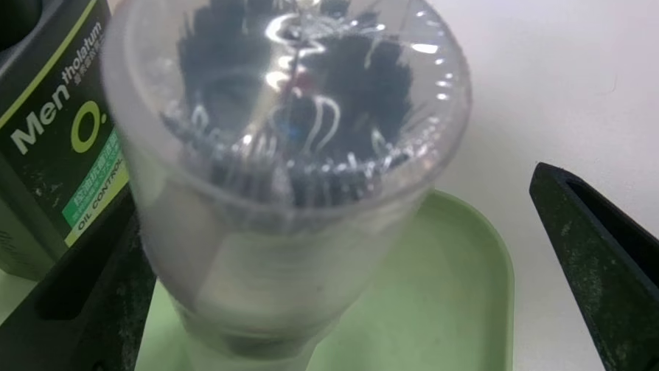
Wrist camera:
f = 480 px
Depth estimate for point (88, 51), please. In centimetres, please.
Maybe 12.8 centimetres.
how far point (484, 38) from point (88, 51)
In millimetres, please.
roughly 240 millimetres
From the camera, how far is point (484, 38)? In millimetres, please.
Maybe 296 millimetres.
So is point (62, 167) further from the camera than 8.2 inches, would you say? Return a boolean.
false
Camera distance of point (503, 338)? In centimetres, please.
Point (503, 338) sits about 19.0 centimetres away.
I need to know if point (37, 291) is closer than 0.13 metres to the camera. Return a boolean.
true
